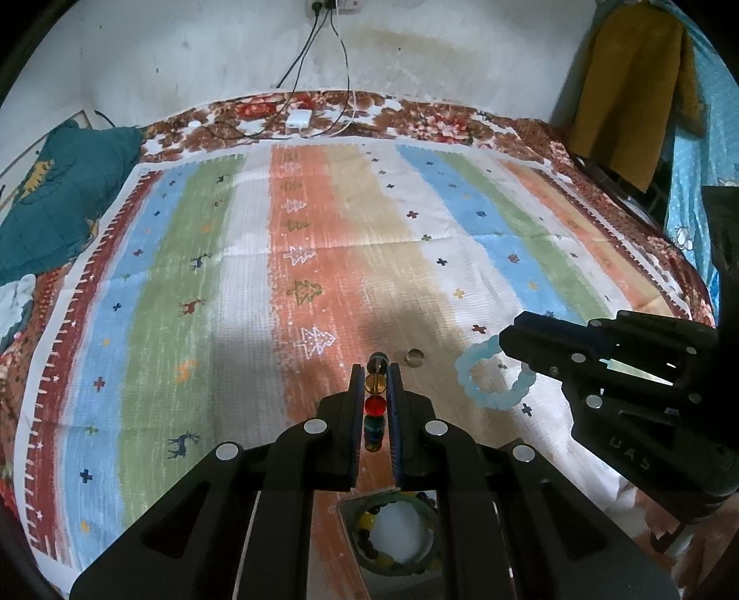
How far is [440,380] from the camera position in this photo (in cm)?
27.6

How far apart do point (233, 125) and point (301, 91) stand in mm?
287

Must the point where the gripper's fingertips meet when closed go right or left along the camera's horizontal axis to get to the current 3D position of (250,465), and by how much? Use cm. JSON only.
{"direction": "left", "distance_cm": 3.5}

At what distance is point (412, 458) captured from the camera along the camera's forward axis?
0.070 meters

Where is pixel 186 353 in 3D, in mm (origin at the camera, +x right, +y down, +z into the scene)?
(-199, 51, 251)

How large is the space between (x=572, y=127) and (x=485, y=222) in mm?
971

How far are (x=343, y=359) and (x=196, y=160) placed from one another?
637mm

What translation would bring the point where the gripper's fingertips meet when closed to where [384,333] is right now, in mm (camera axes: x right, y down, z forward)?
(11, -4, 176)

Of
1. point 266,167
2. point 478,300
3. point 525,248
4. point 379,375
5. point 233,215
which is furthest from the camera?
point 266,167

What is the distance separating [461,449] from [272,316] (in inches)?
10.60

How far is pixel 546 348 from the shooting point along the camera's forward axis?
0.119m

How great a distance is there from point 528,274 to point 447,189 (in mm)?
252

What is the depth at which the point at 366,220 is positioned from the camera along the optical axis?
436mm

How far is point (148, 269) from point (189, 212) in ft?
0.476

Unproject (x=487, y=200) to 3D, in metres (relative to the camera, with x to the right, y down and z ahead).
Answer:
(0.241, -0.224, 0.545)

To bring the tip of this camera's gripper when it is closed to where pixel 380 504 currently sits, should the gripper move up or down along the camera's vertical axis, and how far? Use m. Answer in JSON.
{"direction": "down", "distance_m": 0.128}

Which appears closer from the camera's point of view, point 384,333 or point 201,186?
point 384,333

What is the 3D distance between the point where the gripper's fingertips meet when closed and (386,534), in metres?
0.157

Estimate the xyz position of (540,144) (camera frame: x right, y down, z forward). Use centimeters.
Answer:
(68.1, -66.3, 88.6)

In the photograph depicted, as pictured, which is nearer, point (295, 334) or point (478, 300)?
point (295, 334)

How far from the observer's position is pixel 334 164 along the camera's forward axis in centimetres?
55.5

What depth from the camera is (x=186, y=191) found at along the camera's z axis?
1.463 ft

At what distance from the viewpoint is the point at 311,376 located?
262mm

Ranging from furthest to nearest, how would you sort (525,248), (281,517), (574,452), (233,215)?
1. (525,248)
2. (233,215)
3. (574,452)
4. (281,517)

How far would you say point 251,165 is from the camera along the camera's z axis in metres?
0.521

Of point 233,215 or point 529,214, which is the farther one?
point 529,214

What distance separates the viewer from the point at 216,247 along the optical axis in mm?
355
